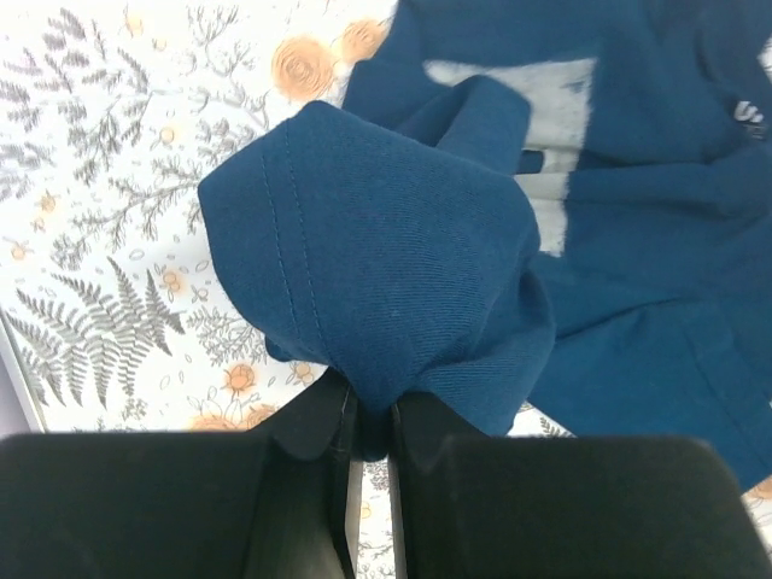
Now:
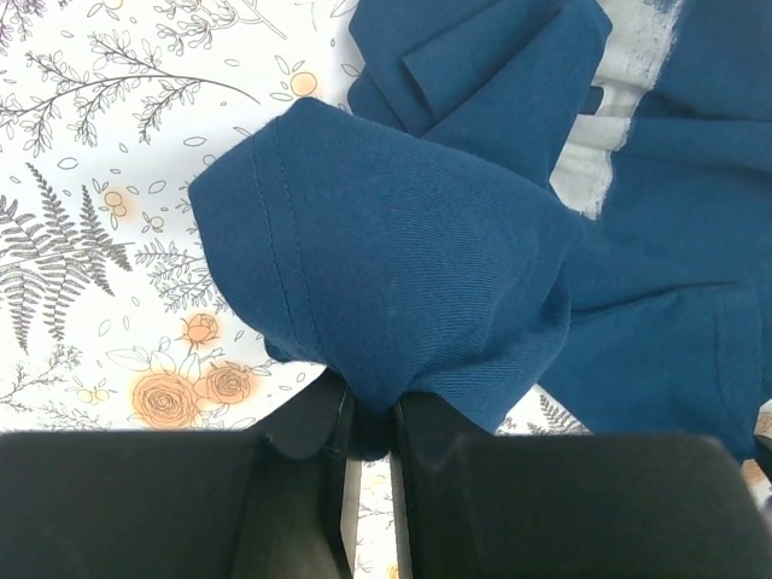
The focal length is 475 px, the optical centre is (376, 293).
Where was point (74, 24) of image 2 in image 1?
[141, 156]
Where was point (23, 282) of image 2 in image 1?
[103, 350]
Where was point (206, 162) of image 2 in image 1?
hidden
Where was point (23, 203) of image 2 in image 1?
[104, 287]
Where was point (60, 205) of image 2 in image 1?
[131, 286]
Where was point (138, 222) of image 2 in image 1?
[188, 294]
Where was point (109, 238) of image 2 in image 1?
[167, 309]
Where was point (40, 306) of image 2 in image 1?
[116, 368]
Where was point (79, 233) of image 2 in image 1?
[144, 307]
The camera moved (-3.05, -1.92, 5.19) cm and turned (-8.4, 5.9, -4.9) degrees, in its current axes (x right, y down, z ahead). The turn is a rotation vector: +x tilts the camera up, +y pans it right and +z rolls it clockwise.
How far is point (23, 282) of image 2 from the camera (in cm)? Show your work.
Match in image 1: (103, 350)
Lens distortion: small
Without the rotation = (103, 350) rotated by (8.4, -5.9, 4.9) degrees = (34, 254)
Disparity in y = 254 − 282 = -28 px
Pixels from centre = 254 − 293 = -39 px
Depth = (focal length × move down − pixels from centre × move ahead) / disparity = (475 × (-1.92) − (-39) × 5.19) / (-28) = (-912 − (-202.41)) / (-28) = -709.59 / (-28) = 25.3 cm
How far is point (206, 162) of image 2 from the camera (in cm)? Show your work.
Match in image 1: hidden, so can't triangulate
Depth ≈ 24.3 cm
